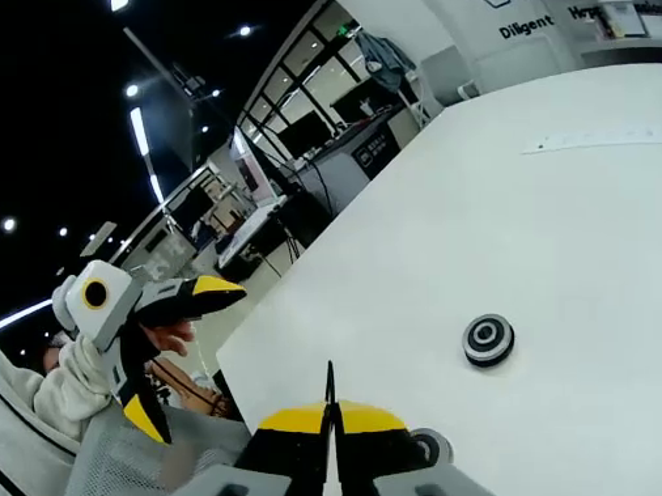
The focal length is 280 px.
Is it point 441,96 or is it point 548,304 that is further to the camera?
point 441,96

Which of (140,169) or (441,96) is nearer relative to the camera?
(441,96)

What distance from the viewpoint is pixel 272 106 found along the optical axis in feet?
15.065

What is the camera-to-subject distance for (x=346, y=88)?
3.467m

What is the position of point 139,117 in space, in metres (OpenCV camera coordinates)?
(-1.938, -1.402, 2.111)

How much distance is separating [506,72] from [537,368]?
1.299 m

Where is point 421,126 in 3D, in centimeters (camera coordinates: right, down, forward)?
(82.8, -112.4, 227.1)

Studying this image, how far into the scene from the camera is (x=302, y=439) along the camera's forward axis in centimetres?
6.7

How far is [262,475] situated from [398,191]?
1.918 feet

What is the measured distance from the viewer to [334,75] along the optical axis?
11.170 ft

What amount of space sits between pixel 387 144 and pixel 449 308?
7.327 ft

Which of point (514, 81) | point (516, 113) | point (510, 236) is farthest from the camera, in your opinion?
point (514, 81)

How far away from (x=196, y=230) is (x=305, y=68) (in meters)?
2.913

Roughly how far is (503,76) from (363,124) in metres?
1.546

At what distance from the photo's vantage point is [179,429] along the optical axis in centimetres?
24.1

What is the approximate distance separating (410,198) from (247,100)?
504.0 centimetres

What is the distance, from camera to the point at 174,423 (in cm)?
24.7

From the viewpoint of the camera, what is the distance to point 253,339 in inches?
18.61

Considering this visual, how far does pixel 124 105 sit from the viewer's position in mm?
2196

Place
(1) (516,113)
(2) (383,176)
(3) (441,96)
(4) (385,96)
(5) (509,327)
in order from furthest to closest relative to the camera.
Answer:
(4) (385,96) > (3) (441,96) > (2) (383,176) > (1) (516,113) > (5) (509,327)

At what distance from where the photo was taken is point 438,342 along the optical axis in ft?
0.757

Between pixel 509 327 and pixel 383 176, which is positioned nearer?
pixel 509 327

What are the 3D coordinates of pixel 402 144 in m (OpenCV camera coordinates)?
(0.635, -0.931, 2.303)
